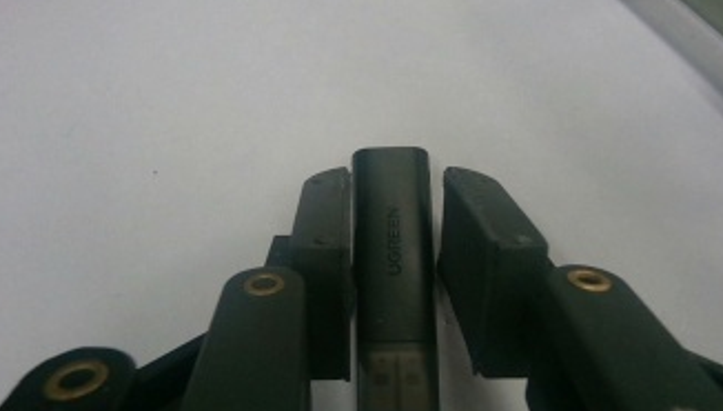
**Question:** Camera distance of the spot at pixel x=54, y=314, in metres? Just the number.
**Answer:** 0.109

**Question:** The spot at pixel x=544, y=54 — depth, in metres? Just the number.
**Answer:** 0.136

**Question:** Which has more distance from the camera: the spot at pixel x=475, y=147 or the spot at pixel x=375, y=318?
**Answer:** spot at pixel x=475, y=147

**Question:** Tell me how far into the scene the spot at pixel x=329, y=145 sits, measured from the camera. Use metres. Just the number.
**Answer:** 0.126

